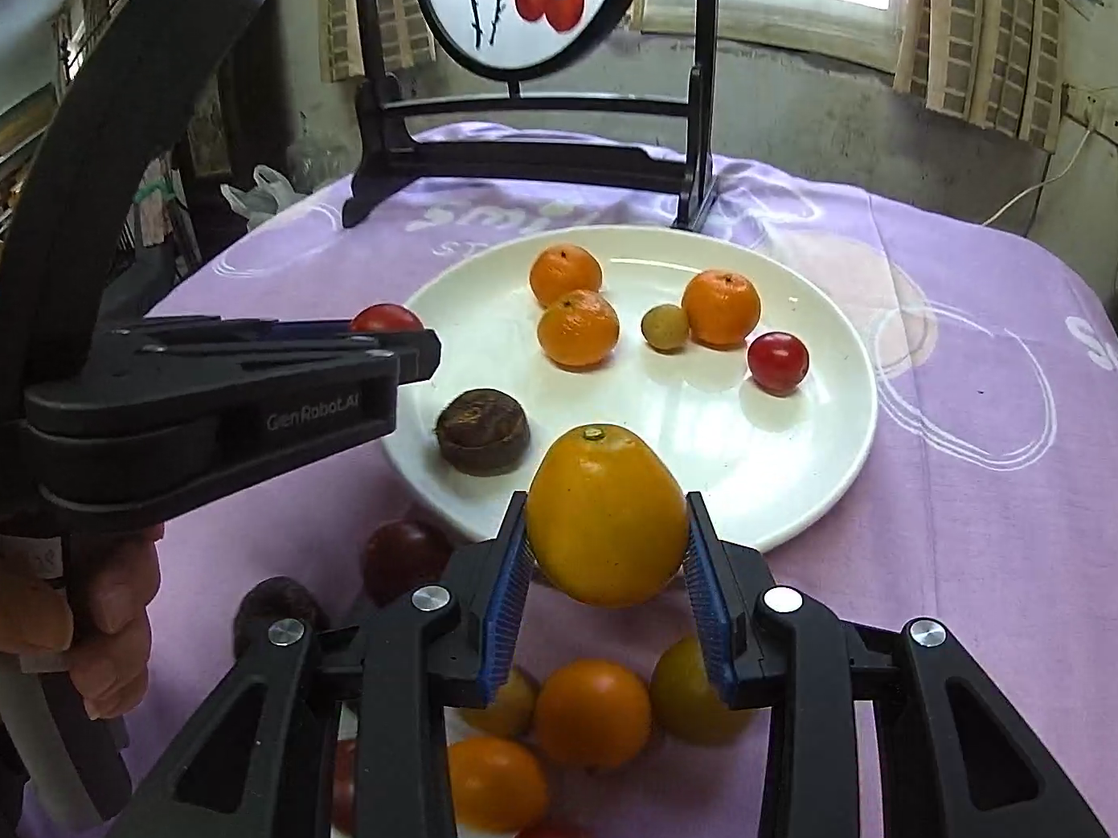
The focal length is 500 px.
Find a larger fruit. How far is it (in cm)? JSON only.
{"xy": [607, 525], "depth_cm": 9.5}
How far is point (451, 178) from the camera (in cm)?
50.2
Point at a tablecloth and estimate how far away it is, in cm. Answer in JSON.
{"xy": [1009, 557], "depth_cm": 16.8}
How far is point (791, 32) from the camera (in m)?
0.73
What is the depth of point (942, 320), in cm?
29.3
